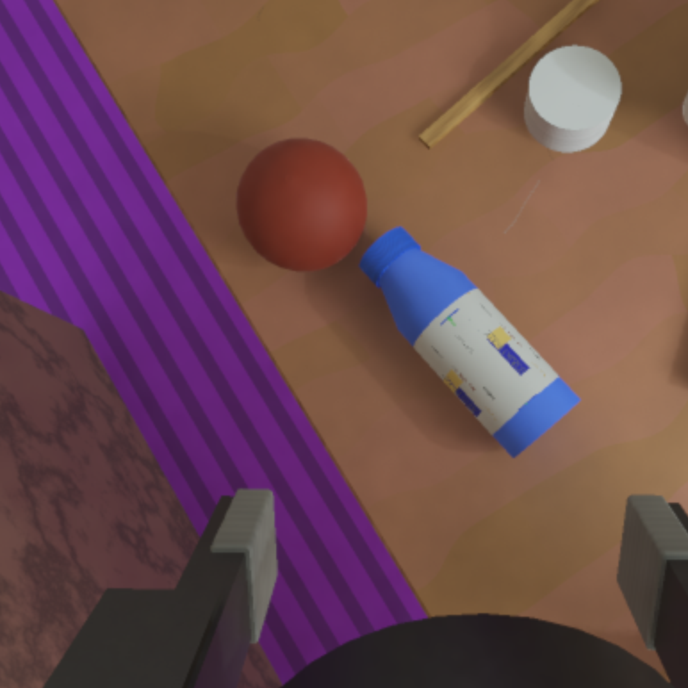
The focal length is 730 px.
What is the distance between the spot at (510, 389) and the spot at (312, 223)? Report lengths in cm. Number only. 11.9
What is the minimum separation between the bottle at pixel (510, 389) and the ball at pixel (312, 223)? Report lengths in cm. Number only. 0.8
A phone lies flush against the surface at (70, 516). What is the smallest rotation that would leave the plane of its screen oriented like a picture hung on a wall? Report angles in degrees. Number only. 0
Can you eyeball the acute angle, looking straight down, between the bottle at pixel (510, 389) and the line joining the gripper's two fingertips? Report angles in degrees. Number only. 48
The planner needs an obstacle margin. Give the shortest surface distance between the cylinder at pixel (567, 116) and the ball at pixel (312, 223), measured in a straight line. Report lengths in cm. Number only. 9.7
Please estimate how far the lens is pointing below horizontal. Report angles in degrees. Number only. 76
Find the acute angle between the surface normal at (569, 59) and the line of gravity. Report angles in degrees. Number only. 0
